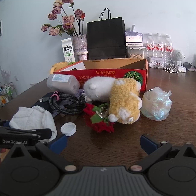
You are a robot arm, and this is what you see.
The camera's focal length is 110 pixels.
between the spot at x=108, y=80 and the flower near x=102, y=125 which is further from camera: the spot at x=108, y=80
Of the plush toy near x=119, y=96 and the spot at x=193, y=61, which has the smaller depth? the plush toy near x=119, y=96
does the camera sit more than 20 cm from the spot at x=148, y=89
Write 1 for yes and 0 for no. 1
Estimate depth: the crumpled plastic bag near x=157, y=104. approximately 17.6 cm
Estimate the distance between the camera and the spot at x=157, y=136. approximately 15.9 cm
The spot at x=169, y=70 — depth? approximately 52.0 cm
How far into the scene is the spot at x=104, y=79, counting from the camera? approximately 22.7 cm
